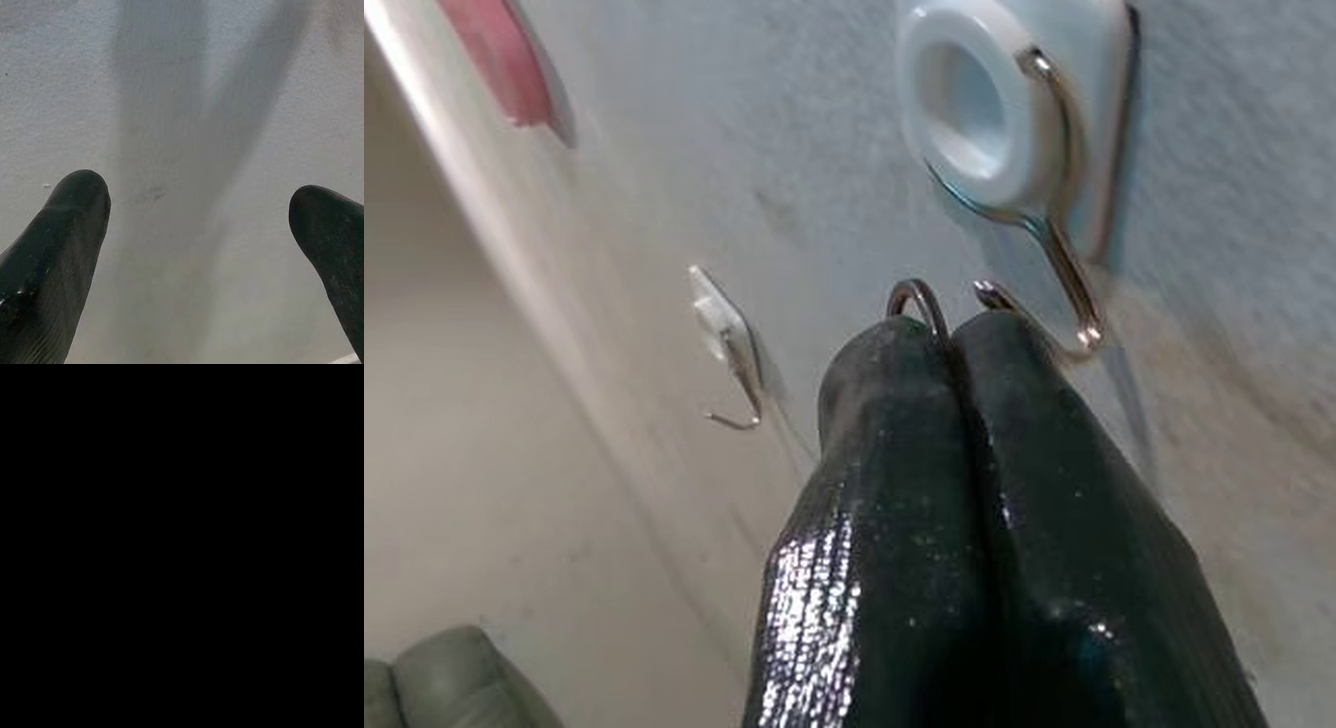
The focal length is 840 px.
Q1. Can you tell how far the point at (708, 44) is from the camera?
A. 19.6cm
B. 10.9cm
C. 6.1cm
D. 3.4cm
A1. A

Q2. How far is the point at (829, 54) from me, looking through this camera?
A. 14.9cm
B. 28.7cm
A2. A

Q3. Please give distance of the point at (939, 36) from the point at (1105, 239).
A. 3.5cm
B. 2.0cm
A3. A

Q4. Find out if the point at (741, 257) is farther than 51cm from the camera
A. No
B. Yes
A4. A

